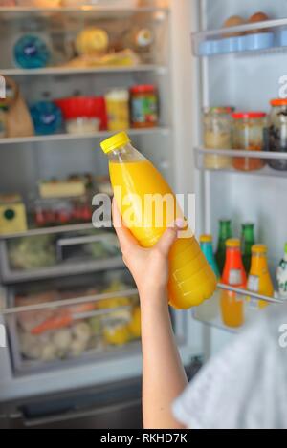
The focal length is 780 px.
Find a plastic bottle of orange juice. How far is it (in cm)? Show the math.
Position in the image: (157, 219)
Opposite edges: (111, 138), (203, 301)
Apparent size = √((203 - 111)² + (301 - 138)²) = 187 px
Actual size ≈ 26.5 cm
Depth = focal length · actual size / apparent size = 780 · 26.5 / 187 = 110.5 cm
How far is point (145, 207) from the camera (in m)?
1.088
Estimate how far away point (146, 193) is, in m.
1.094
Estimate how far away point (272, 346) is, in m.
0.839
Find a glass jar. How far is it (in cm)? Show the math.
Position in the image: (217, 136)
Opposite edges: (216, 168), (218, 107)
Apparent size = √((218 - 216)² + (168 - 107)²) = 61 px
Actual size ≈ 11.6 cm
Depth = focal length · actual size / apparent size = 780 · 11.6 / 61 = 148.3 cm
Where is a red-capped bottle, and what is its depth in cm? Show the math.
Position in the image: (232, 281)
Opposite edges: (232, 327), (233, 239)
Apparent size = √((233 - 232)² + (327 - 239)²) = 88 px
Actual size ≈ 16.9 cm
Depth = focal length · actual size / apparent size = 780 · 16.9 / 88 = 149.8 cm
